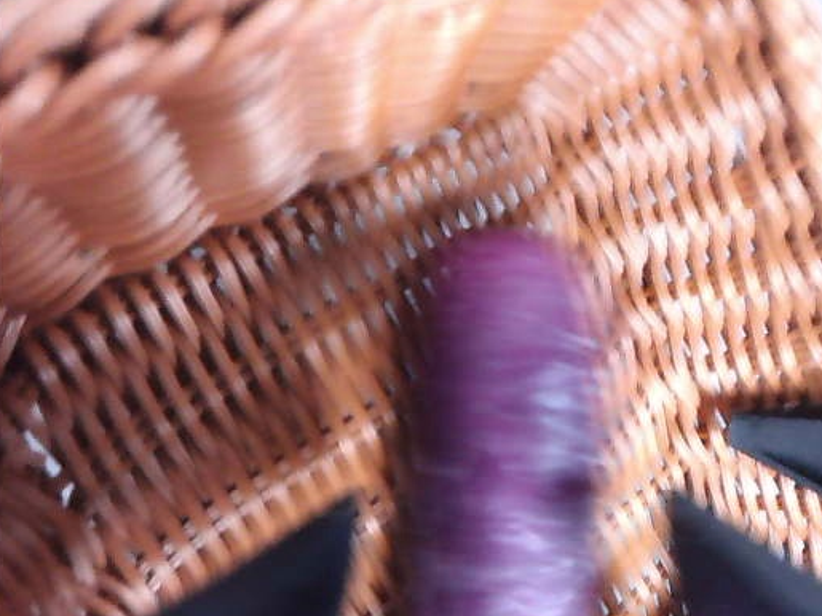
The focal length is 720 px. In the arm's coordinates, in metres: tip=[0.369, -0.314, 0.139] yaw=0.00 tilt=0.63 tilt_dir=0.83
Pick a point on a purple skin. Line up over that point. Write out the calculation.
Purple skin: pixel (498, 554)
Spot straight below the gripper: (512, 510)
Error right in the image ≈ -0.005 m
Error up in the image ≈ -0.007 m
Image right, in the arm's axes = (cos(yaw), sin(yaw)) = (cos(0.00), sin(0.00)) = (1.000, 0.000)
Image up, in the arm's axes = (-sin(yaw), cos(yaw)) = (0.000, 1.000)
Move = error right · image right + error up · image up = -0.005 · (1.000, 0.000) + (-0.007) · (0.000, 1.000) = (-0.005, -0.007) m
Target = tip + move = (0.369, -0.314) + (-0.005, -0.007) = (0.364, -0.321) m
Distance to move = √((-0.005)² + (-0.007)²) = 0.009 m
Lined up before the move (within 0.02 m)? 0.009 < 0.02, so yes
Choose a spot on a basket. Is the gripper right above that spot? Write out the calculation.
Basket: pixel (240, 163)
Spot straight below the gripper: (512, 510)
Error right in the image ≈ -0.045 m
Error up in the image ≈ 0.070 m
Image right, in the arm's axes = (cos(yaw), sin(yaw)) = (cos(0.00), sin(0.00)) = (1.000, 0.000)
Image up, in the arm's axes = (-sin(yaw), cos(yaw)) = (0.000, 1.000)
Move = error right · image right + error up · image up = -0.045 · (1.000, 0.000) + 0.070 · (0.000, 1.000) = (-0.045, 0.070) m
Target = tip + move = (0.369, -0.314) + (-0.045, 0.070) = (0.324, -0.244) m
Distance to move = √((-0.045)² + 0.070²) = 0.083 m
Lined up (within 0.02 m)? 0.083 ≥ 0.02, so no
